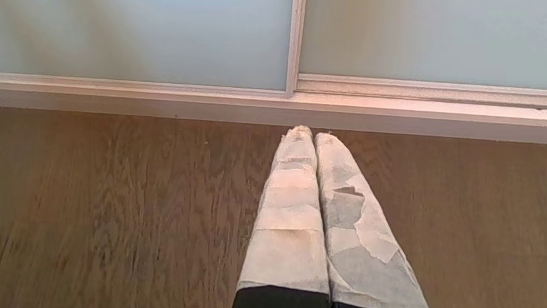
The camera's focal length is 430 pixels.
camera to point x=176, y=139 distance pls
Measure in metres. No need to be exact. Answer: roughly 0.81m
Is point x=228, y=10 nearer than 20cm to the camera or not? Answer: no
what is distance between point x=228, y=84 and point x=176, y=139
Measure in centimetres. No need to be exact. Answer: roughly 15cm
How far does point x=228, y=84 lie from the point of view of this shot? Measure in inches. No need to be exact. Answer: roughly 30in
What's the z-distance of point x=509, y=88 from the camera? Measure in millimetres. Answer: roughly 709mm
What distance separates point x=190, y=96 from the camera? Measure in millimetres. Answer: roughly 782mm
